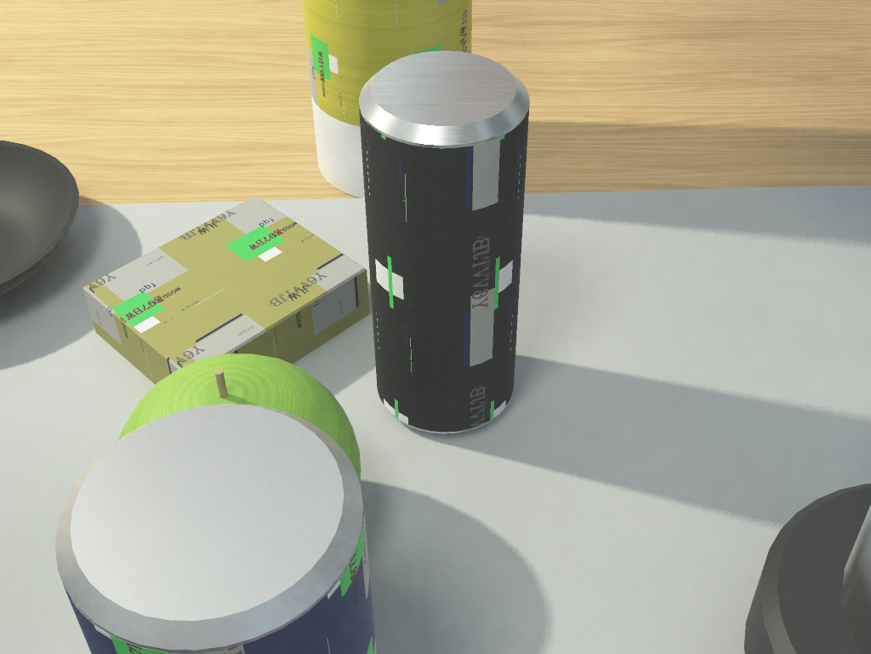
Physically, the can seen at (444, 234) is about 14 centimetres in length.
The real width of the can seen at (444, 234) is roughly 5 centimetres.
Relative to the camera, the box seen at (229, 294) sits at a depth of 43 centimetres.
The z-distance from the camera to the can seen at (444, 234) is 34 centimetres.
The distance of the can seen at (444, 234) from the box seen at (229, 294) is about 12 centimetres.
